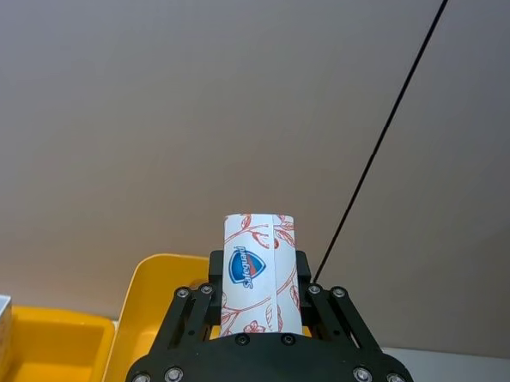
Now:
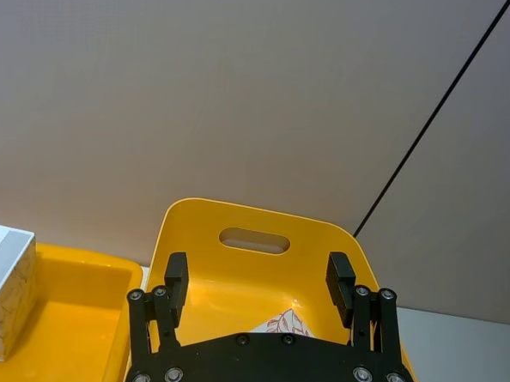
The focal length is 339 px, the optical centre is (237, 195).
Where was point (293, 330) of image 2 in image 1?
hidden
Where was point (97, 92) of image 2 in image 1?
[70, 167]
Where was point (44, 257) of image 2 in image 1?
[19, 320]
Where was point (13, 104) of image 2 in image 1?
out of view
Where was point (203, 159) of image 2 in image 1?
[167, 219]
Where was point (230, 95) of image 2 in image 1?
[186, 165]
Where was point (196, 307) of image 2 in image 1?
hidden
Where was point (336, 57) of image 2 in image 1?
[272, 130]
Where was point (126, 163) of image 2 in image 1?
[98, 226]
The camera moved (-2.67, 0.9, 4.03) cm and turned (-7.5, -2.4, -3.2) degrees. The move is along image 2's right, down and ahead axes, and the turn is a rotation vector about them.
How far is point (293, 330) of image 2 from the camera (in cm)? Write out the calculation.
In image 1: hidden, so can't triangulate
Estimated depth ≈ 34.9 cm
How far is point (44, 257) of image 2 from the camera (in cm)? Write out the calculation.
In image 1: (19, 320)
Lens distortion: small
Corrected for the turn = (19, 320) rotated by (7.5, 2.4, 3.2) degrees = (41, 258)
Parallax in x = 41 − 44 = -3 px, too small to triangulate
Estimated depth ≈ 29.8 cm
